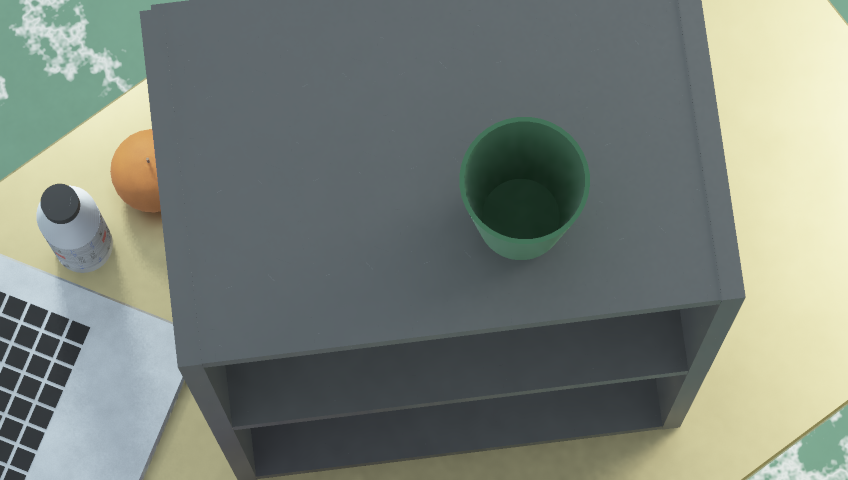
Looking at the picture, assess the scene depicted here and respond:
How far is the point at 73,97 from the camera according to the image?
11.474 feet

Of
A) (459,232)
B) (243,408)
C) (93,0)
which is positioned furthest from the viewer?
(93,0)

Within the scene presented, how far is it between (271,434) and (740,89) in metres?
0.492

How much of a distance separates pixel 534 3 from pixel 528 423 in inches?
22.85

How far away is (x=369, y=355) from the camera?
2.190 m

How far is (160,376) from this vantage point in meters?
2.469

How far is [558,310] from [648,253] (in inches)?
2.73

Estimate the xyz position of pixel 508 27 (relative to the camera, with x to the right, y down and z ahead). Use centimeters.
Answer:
(5.5, -13.9, 195.8)

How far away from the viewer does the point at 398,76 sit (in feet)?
6.403

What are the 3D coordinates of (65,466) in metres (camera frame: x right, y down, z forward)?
(-0.294, 0.186, 2.454)

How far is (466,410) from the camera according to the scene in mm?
2457

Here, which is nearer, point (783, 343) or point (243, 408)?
point (243, 408)

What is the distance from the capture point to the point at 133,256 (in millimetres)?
2503

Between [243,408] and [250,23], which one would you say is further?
[243,408]

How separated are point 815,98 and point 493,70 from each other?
0.641m

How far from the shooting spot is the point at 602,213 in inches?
76.04

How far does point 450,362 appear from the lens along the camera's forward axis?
86.17 inches
